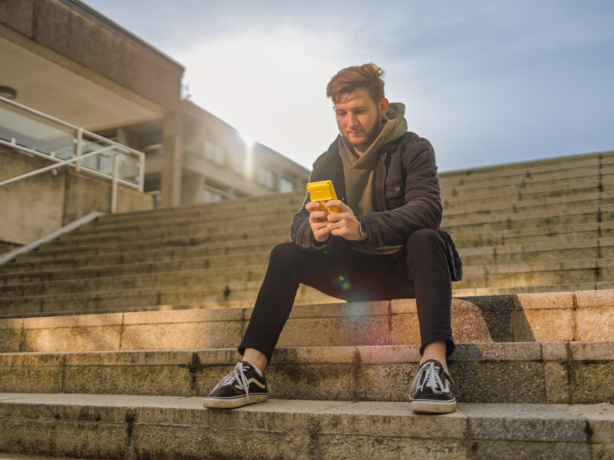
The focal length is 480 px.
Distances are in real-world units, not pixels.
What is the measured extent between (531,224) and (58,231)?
23.3 feet

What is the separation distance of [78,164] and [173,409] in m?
8.07

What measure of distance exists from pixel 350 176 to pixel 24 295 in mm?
4902

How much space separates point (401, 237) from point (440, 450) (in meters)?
0.80

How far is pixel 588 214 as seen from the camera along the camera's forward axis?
454cm

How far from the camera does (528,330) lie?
2.14 metres

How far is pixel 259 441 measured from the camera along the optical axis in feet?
5.24

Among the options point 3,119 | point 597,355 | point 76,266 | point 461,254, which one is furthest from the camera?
point 3,119

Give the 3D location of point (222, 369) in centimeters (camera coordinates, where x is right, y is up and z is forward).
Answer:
(-36, -60, 206)

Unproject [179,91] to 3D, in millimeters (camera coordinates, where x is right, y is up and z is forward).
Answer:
(-3851, 4179, 14375)

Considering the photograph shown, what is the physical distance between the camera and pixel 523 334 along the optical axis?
2.14m

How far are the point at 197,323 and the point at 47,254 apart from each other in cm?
513

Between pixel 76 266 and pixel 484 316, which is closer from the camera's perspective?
pixel 484 316

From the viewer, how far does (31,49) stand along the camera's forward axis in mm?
10078

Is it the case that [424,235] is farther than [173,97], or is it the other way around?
[173,97]

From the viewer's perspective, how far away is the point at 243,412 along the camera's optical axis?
64.3 inches

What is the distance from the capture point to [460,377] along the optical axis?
1702mm

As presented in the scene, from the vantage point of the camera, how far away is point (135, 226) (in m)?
7.39

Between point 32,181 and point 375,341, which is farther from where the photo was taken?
point 32,181

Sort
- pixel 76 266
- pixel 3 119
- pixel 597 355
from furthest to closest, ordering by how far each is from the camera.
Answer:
pixel 3 119 > pixel 76 266 > pixel 597 355

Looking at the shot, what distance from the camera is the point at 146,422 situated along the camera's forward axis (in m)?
1.78

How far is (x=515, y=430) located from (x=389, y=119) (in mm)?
1398

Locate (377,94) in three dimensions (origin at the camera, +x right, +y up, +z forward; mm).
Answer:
(324, 624, 2197)
